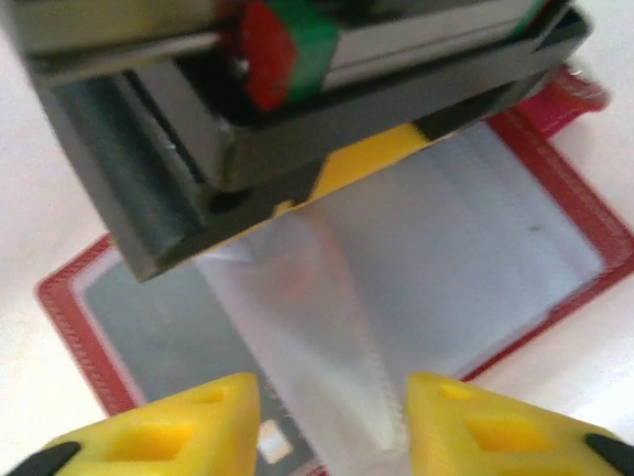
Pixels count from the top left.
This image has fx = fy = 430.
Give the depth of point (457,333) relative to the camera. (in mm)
~124 mm
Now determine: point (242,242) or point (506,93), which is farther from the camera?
point (242,242)
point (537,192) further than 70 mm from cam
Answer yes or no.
yes
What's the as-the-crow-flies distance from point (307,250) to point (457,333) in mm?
~50 mm
